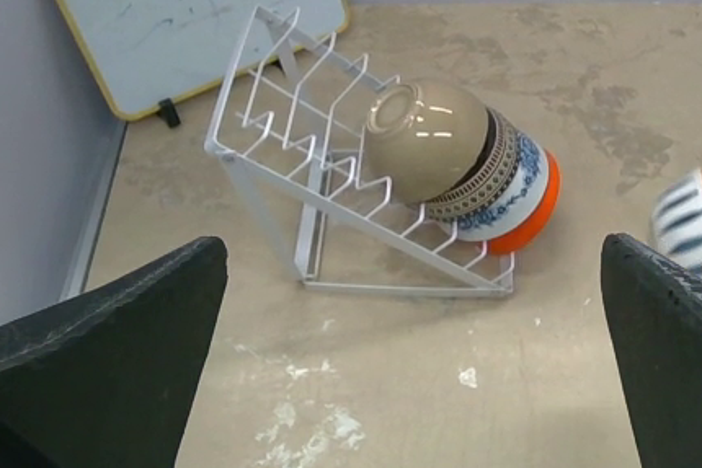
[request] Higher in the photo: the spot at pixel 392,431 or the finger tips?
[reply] the finger tips
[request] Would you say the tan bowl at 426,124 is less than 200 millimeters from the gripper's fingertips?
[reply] no
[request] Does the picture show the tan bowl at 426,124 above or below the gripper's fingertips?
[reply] above
